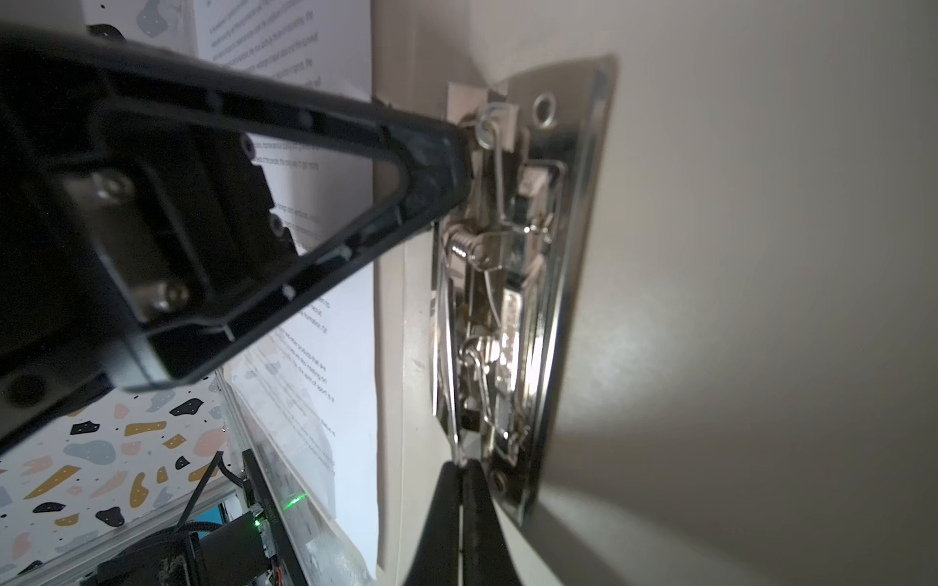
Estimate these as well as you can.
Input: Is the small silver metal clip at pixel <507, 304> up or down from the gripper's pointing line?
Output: Move up.
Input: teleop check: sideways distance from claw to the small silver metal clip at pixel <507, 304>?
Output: My estimate is 1cm right.
